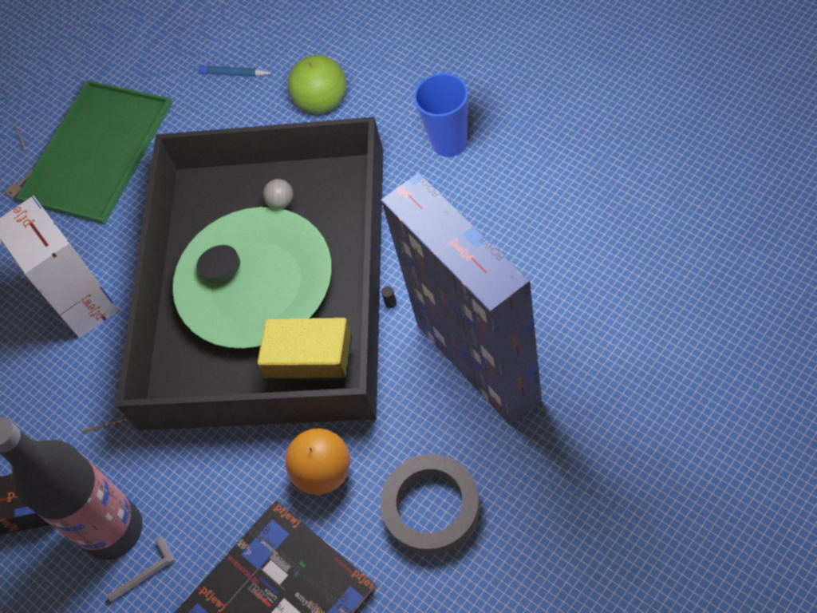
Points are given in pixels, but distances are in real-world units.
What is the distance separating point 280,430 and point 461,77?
573mm

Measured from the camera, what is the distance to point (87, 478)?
3.982ft

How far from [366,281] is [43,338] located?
0.450 m

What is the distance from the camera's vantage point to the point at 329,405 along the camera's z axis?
1350 mm

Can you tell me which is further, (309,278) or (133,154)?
(133,154)

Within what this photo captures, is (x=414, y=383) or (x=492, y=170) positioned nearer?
(x=414, y=383)

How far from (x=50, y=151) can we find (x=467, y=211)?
62.0 centimetres

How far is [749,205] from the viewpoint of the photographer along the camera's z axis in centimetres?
145.5

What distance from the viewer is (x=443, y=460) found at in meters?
1.323

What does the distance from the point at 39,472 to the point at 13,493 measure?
0.743ft

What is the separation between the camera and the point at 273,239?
1522 millimetres

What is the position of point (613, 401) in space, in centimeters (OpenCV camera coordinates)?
(24.1, 11.2, 135.4)

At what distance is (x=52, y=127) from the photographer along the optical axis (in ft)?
5.528

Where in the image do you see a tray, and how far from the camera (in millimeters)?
(96, 151), 1647 millimeters

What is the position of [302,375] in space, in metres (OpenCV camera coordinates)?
(-0.126, 0.083, 1.374)

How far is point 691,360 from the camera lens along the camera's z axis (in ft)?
4.478

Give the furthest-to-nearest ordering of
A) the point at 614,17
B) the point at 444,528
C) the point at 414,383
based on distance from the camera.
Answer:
the point at 614,17 > the point at 414,383 > the point at 444,528

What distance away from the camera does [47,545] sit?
1.368m

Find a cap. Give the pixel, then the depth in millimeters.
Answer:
(218, 263), 1489 millimeters
